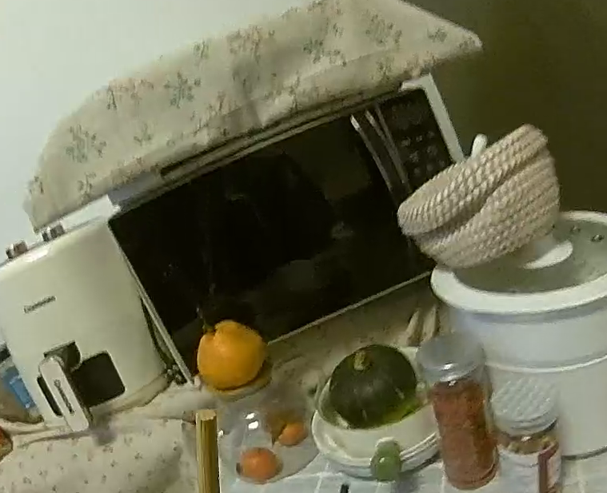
Which is closer to the camera if you compare point (117, 479) and point (471, 311)?
(A) point (117, 479) (B) point (471, 311)

(B)

Depth-wise, point (321, 437) or point (246, 179): which comes first?
(A) point (246, 179) (B) point (321, 437)

(B)

Give the depth of point (277, 469) relative to the camera.
(A) 255.6 centimetres (B) 553.4 centimetres (C) 118.1 centimetres (D) 54.5 centimetres

(D)

